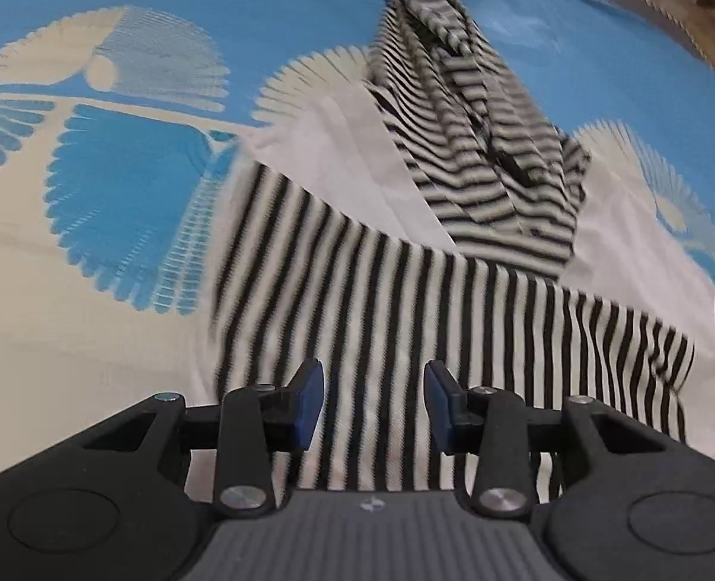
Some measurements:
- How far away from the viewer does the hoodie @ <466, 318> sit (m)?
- 0.274m
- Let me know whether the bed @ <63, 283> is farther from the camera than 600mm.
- no
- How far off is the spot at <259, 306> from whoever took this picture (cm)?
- 24.8cm
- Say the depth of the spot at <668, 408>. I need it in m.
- 0.284m
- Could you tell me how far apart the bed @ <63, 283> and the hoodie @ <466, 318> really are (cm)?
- 27.2cm
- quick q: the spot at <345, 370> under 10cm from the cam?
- no
